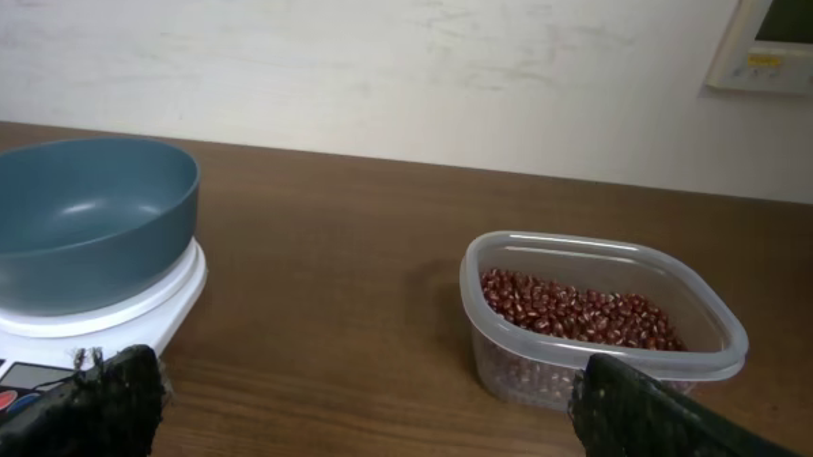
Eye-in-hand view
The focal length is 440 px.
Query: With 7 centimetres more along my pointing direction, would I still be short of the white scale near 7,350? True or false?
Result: true
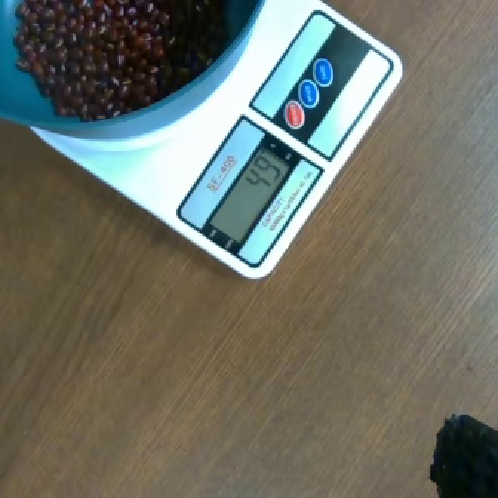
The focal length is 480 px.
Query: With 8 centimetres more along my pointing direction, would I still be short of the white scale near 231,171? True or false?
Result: true
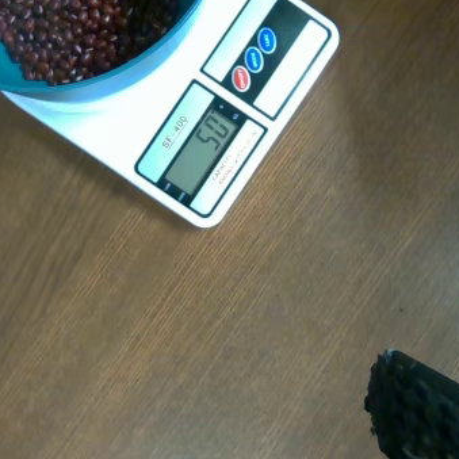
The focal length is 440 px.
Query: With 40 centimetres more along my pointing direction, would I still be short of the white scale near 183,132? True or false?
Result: false
